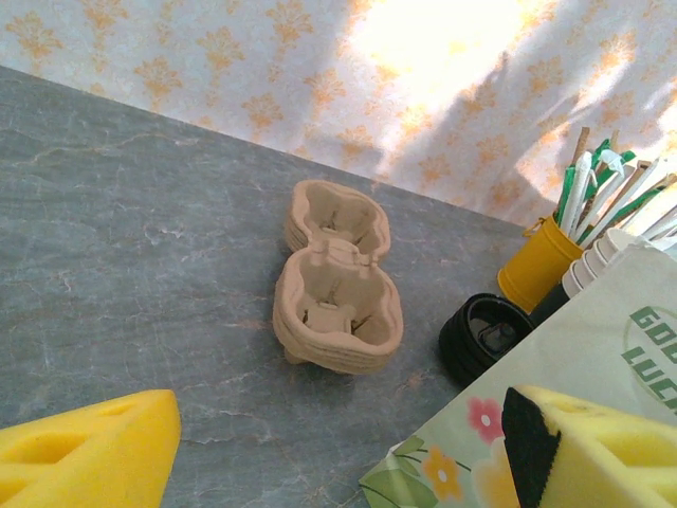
Looking at the spot at (x=140, y=267) and the spot at (x=653, y=406), the camera sits closer to the spot at (x=653, y=406).
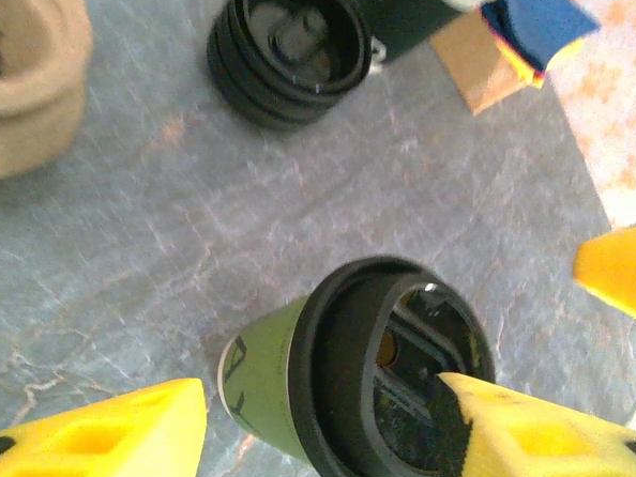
Looking at the spot at (x=229, y=139) and the spot at (x=467, y=232), the camera sits closer to the spot at (x=229, y=139).
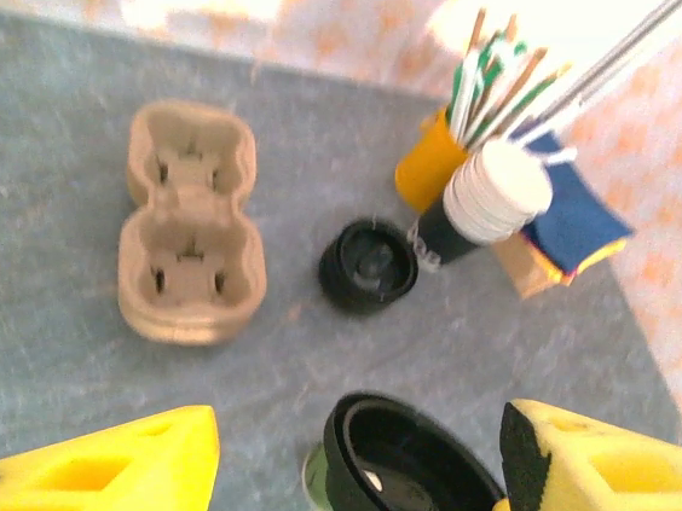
Looking at the spot at (x=325, y=195) and the spot at (x=87, y=181), the camera sits closer to the spot at (x=87, y=181).
